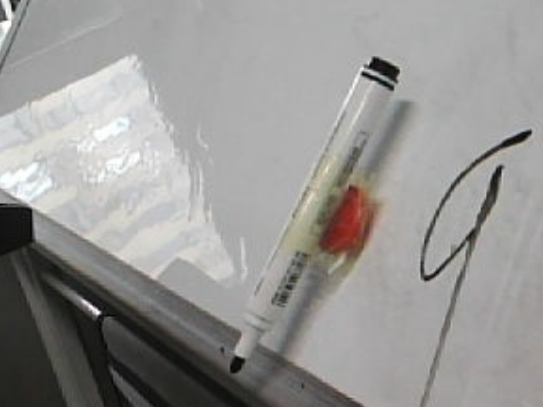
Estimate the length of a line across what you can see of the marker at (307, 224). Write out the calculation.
Actual span ≈ 13.5 cm
Endpoints: (238, 370), (386, 63)
Apparent span = √((386 - 238)² + (370 - 63)²) = 341 px
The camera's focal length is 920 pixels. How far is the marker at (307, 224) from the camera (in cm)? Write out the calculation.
Depth = focal length · actual span / apparent span = 920 · 13.5 / 341 = 36.4 cm
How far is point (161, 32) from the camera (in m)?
0.597
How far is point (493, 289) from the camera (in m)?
0.306
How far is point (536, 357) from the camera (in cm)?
28.4
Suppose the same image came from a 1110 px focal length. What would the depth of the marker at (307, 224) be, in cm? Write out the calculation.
Depth = focal length · actual span / apparent span = 1110 · 13.5 / 341 = 43.9 cm
